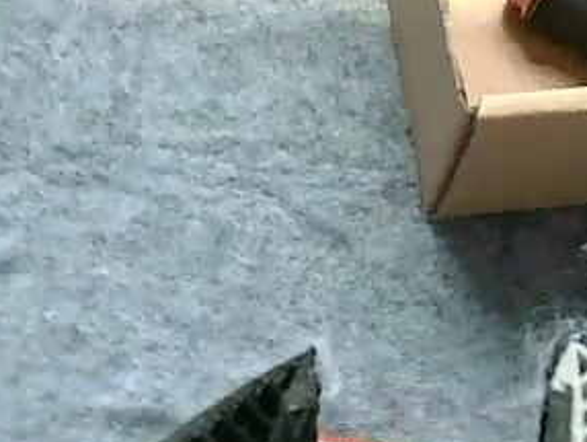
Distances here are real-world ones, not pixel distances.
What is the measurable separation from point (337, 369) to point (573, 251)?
2.28 inches

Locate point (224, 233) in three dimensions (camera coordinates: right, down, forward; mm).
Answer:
(-15, 3, 199)

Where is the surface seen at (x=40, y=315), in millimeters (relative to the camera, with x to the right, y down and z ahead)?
(-51, 19, 193)

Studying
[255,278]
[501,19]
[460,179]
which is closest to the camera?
[460,179]

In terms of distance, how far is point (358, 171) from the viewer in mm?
205

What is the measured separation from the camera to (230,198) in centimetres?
20.2

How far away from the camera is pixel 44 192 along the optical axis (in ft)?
0.66

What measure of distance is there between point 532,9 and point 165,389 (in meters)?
0.11

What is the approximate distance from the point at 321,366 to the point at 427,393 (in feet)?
0.07

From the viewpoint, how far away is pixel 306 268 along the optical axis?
0.20 metres

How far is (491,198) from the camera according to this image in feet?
0.62

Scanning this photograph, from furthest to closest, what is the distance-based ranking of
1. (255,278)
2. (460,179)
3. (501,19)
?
(501,19) > (255,278) > (460,179)

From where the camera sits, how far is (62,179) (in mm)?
203

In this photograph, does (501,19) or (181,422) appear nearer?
(181,422)

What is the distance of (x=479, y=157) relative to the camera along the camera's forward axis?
0.542 ft

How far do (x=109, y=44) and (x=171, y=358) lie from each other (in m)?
0.07

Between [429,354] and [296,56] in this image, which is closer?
[429,354]

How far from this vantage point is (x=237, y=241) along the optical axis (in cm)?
19.9

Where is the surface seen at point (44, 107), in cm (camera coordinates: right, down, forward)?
(-5.4, -2.5, 20.9)

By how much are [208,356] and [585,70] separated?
10.8cm

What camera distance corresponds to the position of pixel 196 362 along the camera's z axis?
0.623 ft

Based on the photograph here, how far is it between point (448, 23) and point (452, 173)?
29mm

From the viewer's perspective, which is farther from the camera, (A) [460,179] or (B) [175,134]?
(B) [175,134]
